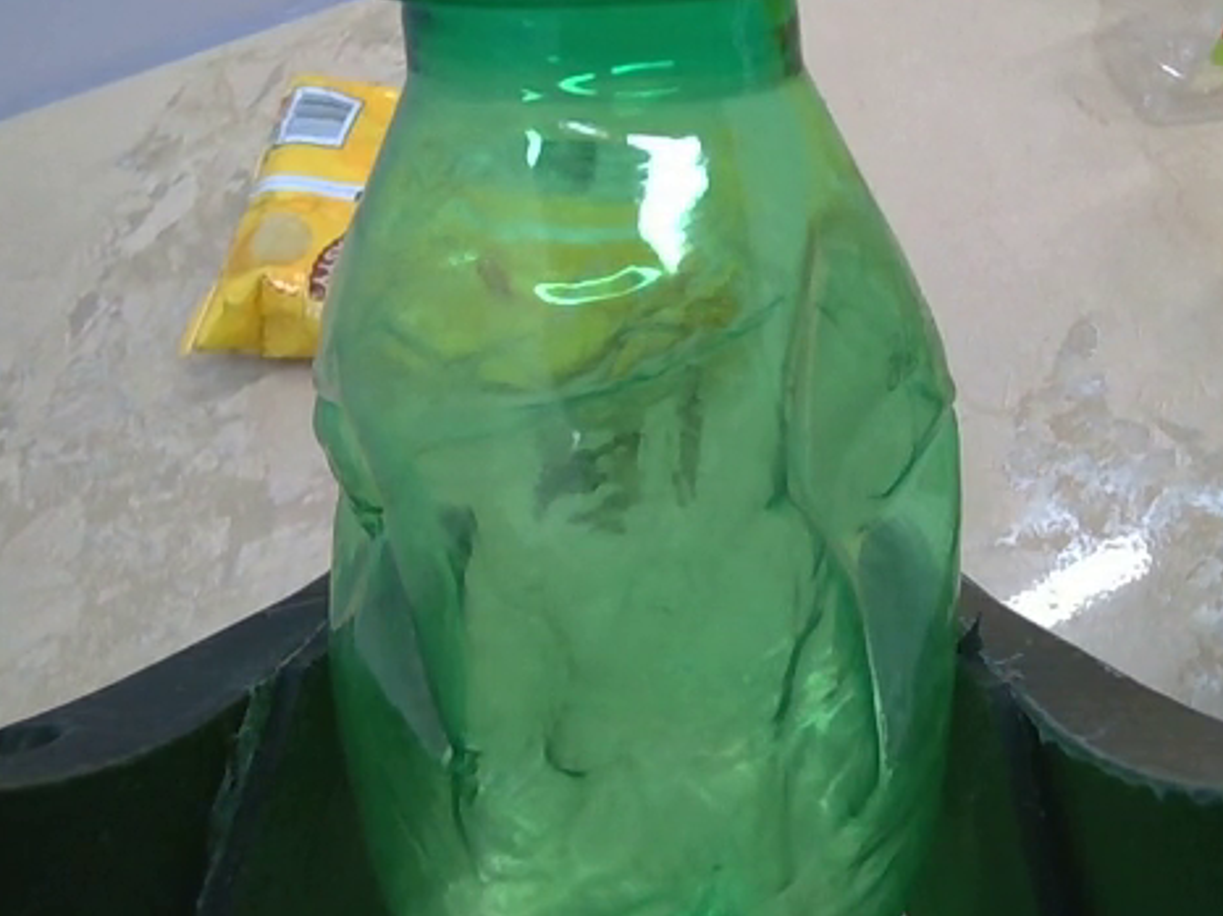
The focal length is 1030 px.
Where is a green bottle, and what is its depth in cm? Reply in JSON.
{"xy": [633, 520], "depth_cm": 7.3}
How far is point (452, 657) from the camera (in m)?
0.074
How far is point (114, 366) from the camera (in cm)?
45.3
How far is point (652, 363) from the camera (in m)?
0.074
